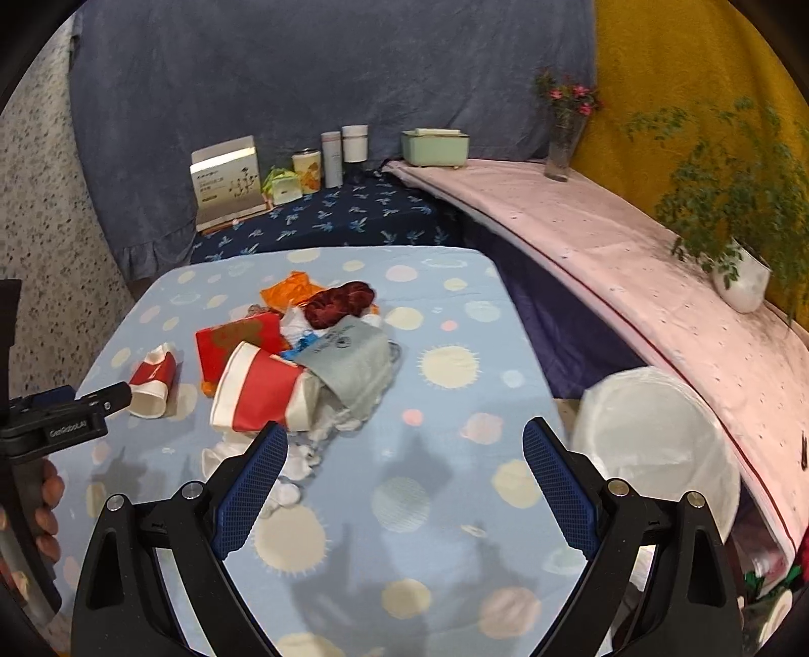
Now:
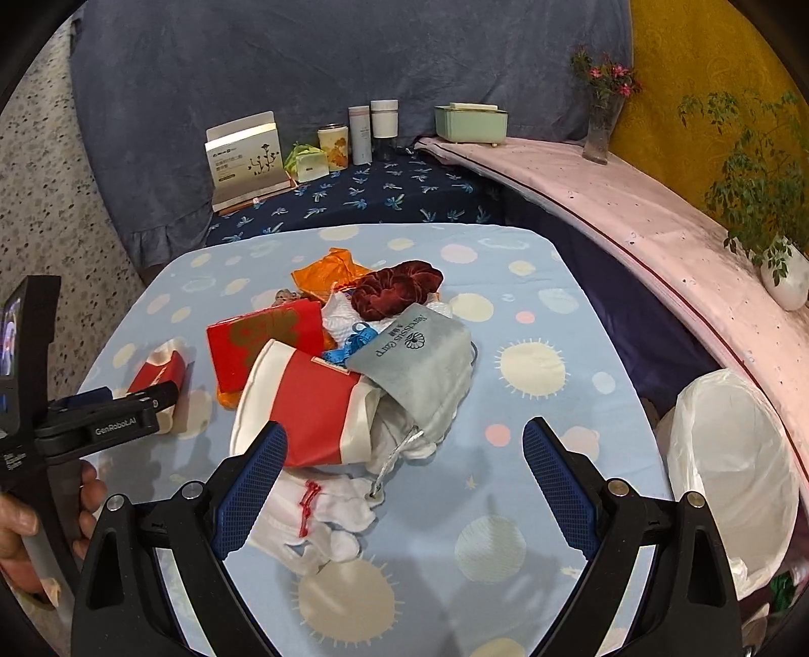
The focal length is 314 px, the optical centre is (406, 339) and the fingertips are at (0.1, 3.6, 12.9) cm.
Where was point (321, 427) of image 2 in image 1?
[273, 405]
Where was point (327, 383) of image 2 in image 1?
[280, 373]
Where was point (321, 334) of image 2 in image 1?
[279, 338]
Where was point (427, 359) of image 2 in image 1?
[351, 356]
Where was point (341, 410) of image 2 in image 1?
[288, 393]
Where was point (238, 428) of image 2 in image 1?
[215, 410]
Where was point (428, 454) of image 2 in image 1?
[353, 427]
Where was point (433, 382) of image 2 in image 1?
[356, 374]
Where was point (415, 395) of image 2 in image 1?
[342, 383]
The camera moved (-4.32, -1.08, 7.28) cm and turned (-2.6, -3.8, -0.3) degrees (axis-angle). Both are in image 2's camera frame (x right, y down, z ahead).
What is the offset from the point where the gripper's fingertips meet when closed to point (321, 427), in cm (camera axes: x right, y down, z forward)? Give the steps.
Match in image 1: (273, 405)
Lens distortion: small
With the camera's turn undone = (273, 405) rotated by (2.6, 3.8, 0.3) degrees = (298, 388)
Disparity in y = 388 - 427 = -39 px
Pixels from centre = 388 - 339 = 49 px
Depth = (focal length * move down - pixels from centre * move ahead) / disparity = (314 * (-1.08) - 49 * 7.28) / (-39) = (-339.12 - 356.72) / (-39) = -695.84 / (-39) = 17.8 cm
Right of the camera ~ -5.1 cm
Down from the camera ~ 5.3 cm
Offset = (right, down, depth) - fingertips = (-5.1, 5.3, 17.8) - (0.1, 3.6, 12.9) = (-5.2, 1.7, 4.9) cm
Between the fingers? no
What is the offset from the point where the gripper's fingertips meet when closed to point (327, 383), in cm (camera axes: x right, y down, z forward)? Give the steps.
Match in image 1: (280, 373)
Lens distortion: too large to triangulate
Depth by eye ~ 19.3 cm
Right of the camera ~ -5.0 cm
Down from the camera ~ 2.8 cm
Offset = (right, down, depth) - fingertips = (-5.0, 2.8, 19.3) - (0.1, 3.6, 12.9) = (-5.1, -0.8, 6.4) cm
Between the fingers? no
